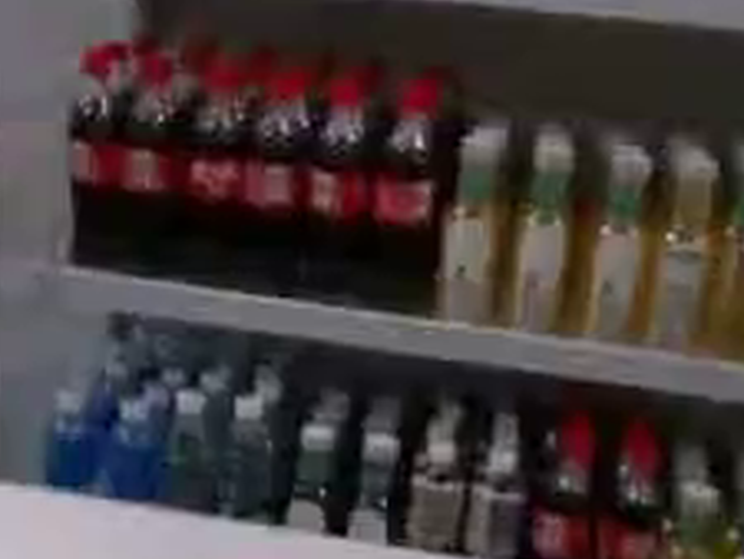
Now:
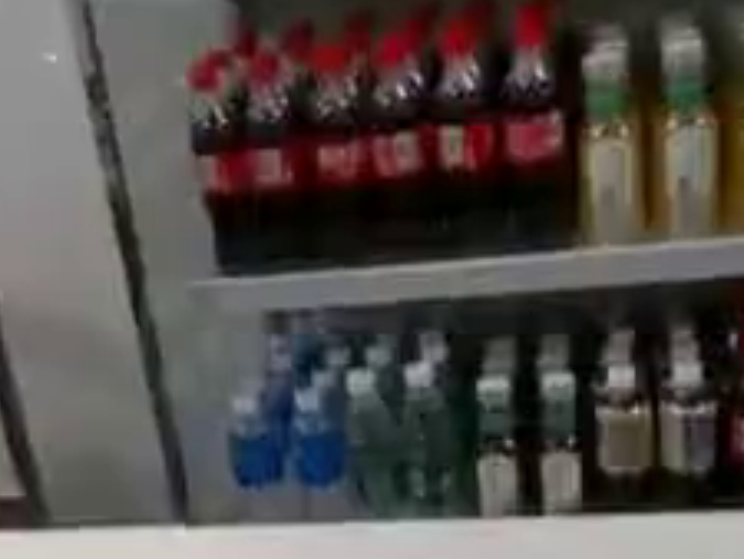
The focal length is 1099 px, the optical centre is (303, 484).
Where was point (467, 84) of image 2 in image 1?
[350, 136]
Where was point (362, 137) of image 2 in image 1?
[238, 161]
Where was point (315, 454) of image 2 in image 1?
[131, 467]
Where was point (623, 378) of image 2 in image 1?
[443, 453]
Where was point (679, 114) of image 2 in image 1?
[540, 212]
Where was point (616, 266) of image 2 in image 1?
[455, 342]
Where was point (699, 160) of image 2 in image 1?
[550, 260]
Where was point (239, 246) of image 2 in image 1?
[96, 240]
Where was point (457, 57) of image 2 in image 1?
[346, 109]
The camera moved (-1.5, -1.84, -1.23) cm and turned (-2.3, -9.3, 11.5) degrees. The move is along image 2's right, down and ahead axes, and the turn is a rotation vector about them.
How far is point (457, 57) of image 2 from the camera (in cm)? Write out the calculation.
In image 1: (346, 109)
Lens distortion: small
Corrected for the turn = (346, 109) rotated by (2.3, 9.3, -11.5) degrees = (445, 34)
Disparity in y = 34 − 57 = -23 px
Pixels from centre = 34 − 484 = -450 px
Depth = (focal length × move down − pixels from centre × move ahead) ÷ disparity = (1099 × (-1.84) − (-450) × (-1.23)) ÷ (-23) = (-2022.16 − 553.5) ÷ (-23) = -2575.66 ÷ (-23) = 112.0 cm
